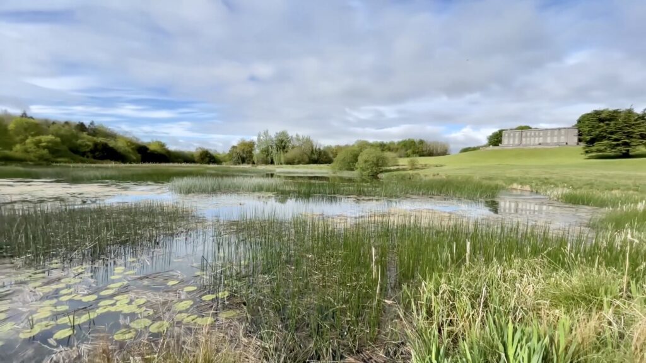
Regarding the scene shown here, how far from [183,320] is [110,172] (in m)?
31.3

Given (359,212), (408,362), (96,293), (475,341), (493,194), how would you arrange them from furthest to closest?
(493,194), (359,212), (96,293), (408,362), (475,341)

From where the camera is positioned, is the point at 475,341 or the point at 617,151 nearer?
the point at 475,341

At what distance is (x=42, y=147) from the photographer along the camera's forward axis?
4694 cm

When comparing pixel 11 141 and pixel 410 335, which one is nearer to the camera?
pixel 410 335

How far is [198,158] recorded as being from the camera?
78.2 meters

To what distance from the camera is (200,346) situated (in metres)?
2.35

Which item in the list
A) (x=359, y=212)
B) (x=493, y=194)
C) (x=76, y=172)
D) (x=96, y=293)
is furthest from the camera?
(x=76, y=172)

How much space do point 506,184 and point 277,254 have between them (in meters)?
21.0

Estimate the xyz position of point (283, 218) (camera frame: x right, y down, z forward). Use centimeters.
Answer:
(-110, 103, 830)

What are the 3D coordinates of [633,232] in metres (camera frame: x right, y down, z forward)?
(5.70, 0.95, 5.48)

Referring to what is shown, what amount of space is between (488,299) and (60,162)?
202ft

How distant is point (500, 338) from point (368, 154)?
94.5ft

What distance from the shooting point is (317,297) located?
340cm

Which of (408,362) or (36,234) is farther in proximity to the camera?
(36,234)

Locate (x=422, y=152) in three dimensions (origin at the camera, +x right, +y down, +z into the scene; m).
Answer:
(26.18, -7.68, 78.00)

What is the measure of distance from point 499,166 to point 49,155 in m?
65.7

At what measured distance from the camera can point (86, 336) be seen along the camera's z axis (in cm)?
292

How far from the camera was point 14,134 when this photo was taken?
5416 centimetres

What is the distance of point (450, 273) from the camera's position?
3670 millimetres

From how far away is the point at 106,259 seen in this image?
5.11 m

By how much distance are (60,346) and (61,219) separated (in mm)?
5711

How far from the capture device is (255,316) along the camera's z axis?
11.0 ft
